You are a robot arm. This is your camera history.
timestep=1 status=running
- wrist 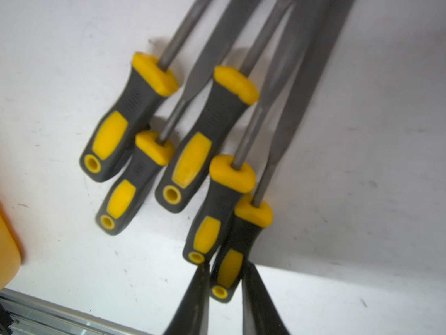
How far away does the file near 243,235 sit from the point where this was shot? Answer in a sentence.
In camera coordinates, the file near 243,235 has a depth of 3.2 inches.

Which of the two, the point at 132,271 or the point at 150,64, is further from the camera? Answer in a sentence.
Comparing how far the point at 132,271 and the point at 150,64 are from the camera, the farther is the point at 132,271.

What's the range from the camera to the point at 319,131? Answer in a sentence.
The distance from the camera to the point at 319,131 is 2.6 inches.

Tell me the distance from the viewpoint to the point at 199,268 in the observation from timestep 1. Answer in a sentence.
In camera coordinates, the point at 199,268 in the observation from timestep 1 has a depth of 3.5 inches.

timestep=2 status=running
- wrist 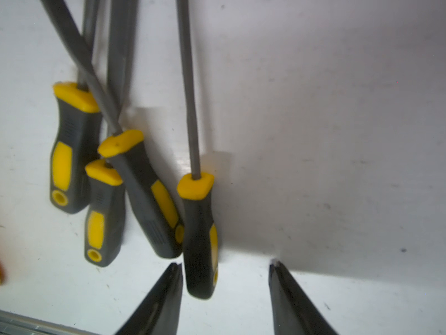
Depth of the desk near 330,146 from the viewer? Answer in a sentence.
The distance between the lens and the desk near 330,146 is 2.8 inches.

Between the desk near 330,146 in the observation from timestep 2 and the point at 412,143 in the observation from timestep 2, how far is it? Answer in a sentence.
The distance from the point at 412,143 in the observation from timestep 2 to the desk near 330,146 in the observation from timestep 2 is 1.0 inches.

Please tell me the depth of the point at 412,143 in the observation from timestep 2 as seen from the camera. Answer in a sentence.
From the lens, the point at 412,143 in the observation from timestep 2 is about 2.6 inches away.

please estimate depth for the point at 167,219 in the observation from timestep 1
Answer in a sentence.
The camera's distance to the point at 167,219 in the observation from timestep 1 comes out to 3.9 inches.

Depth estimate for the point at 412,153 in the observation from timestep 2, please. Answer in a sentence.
The depth of the point at 412,153 in the observation from timestep 2 is 2.6 inches.

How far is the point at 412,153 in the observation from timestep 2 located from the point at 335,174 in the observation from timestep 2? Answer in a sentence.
The point at 412,153 in the observation from timestep 2 and the point at 335,174 in the observation from timestep 2 are 1.0 inches apart.

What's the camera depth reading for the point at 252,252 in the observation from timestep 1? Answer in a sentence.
By my estimate, the point at 252,252 in the observation from timestep 1 is 3.7 inches from the camera.

